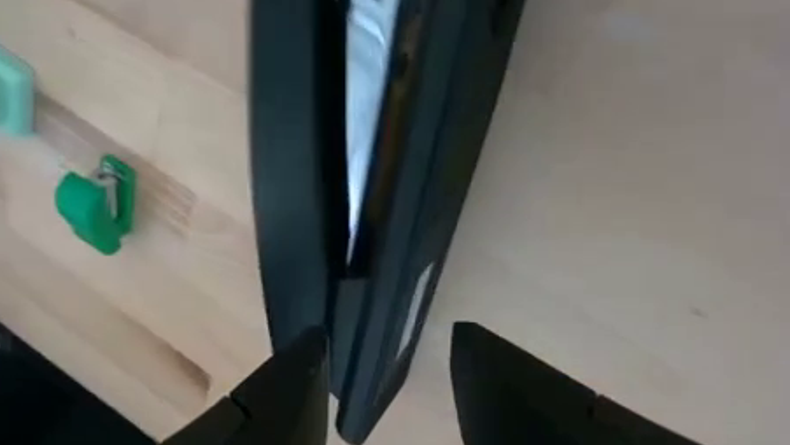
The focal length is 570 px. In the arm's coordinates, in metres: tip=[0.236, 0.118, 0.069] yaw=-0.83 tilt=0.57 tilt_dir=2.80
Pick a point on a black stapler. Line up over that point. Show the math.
Black stapler: pixel (373, 158)
Going straight down, the gripper lands at: (486, 198)
Offset right in the picture: about -0.019 m
Offset up in the picture: about 0.020 m
Picture right, in the arm's axes = (cos(yaw), sin(yaw)) = (cos(-0.83), sin(-0.83)) = (0.675, -0.738)
Picture up, in the arm's axes = (-sin(yaw), cos(yaw)) = (0.738, 0.675)
Move = offset right * picture right + offset up * picture up = -0.019 * (0.675, -0.738) + 0.020 * (0.738, 0.675) = (0.002, 0.028) m
Goal = tip + move = (0.236, 0.118) + (0.002, 0.028) = (0.238, 0.146) m
Length of the move = sqrt(0.002^2 + 0.028^2) = 0.028 m
Lined up before moving (within 0.02 m)? 0.028 >= 0.02, so no
